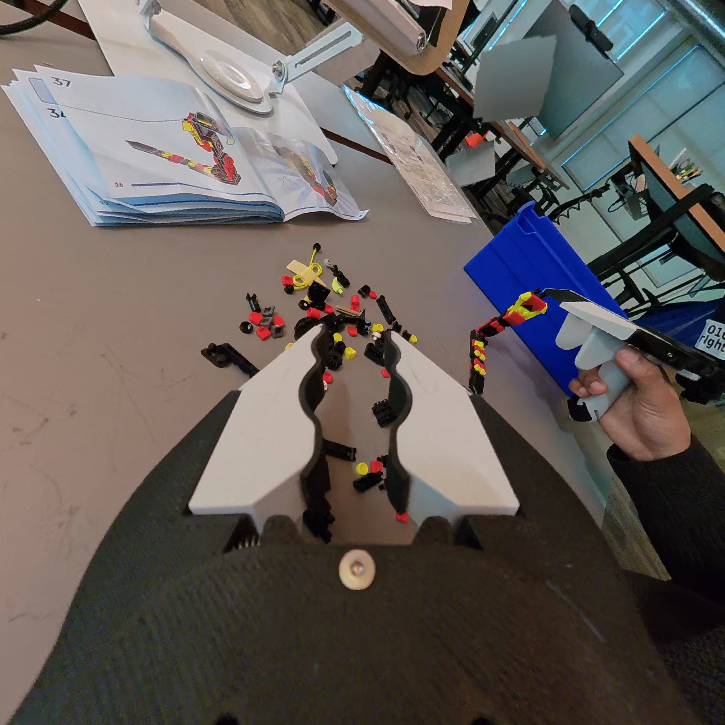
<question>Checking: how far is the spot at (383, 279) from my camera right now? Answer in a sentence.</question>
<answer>By my estimate, the spot at (383, 279) is 12.6 inches from the camera.</answer>
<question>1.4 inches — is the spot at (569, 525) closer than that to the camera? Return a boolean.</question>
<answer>false</answer>
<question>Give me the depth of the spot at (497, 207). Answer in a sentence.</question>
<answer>Measured from the camera, the spot at (497, 207) is 163.0 inches away.</answer>
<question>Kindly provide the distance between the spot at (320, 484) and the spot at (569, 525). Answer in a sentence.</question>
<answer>The spot at (569, 525) lies at a distance from the spot at (320, 484) of about 2.1 inches.</answer>
